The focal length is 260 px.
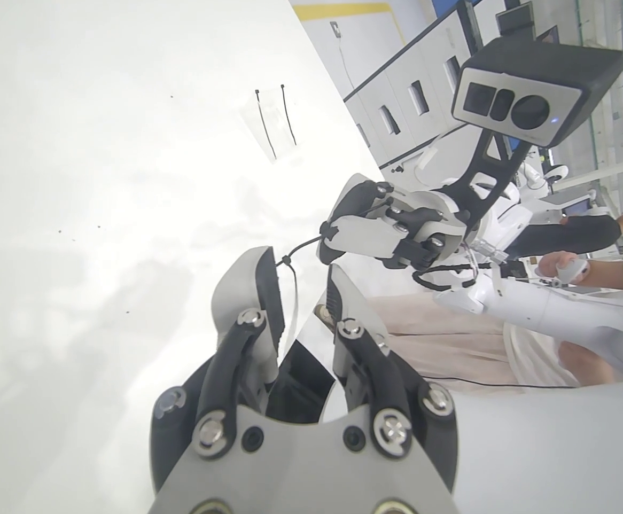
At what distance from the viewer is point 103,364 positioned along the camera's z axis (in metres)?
0.21

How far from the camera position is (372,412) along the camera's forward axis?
6.3cm

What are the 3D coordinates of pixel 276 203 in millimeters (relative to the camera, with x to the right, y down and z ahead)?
(-59, -88, 403)

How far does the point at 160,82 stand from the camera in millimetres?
308

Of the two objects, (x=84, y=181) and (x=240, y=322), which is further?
(x=84, y=181)

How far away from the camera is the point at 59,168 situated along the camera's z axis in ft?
0.73

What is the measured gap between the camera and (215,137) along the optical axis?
0.35 m

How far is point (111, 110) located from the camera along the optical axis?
263mm

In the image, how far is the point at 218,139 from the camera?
35.1cm

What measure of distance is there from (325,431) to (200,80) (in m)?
0.45

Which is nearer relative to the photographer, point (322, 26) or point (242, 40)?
point (242, 40)

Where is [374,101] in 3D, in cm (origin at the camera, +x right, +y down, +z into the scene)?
(27.6, -68.0, 108.9)

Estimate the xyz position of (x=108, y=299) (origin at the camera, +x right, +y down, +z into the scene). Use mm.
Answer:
(-199, 41, 225)

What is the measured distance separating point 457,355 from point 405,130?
91.9 cm

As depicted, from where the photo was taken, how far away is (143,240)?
0.847 feet

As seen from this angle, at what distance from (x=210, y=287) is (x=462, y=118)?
29.5cm

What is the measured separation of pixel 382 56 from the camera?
2526 mm

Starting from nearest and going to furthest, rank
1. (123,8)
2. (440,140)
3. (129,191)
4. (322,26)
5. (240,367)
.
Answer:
(240,367), (129,191), (123,8), (440,140), (322,26)

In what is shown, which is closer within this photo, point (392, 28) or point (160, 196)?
point (160, 196)

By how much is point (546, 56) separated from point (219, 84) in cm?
39.1

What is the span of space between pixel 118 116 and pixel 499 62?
34.9 centimetres

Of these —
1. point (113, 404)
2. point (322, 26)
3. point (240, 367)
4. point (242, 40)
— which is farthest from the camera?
point (322, 26)

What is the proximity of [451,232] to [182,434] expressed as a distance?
19.3 centimetres
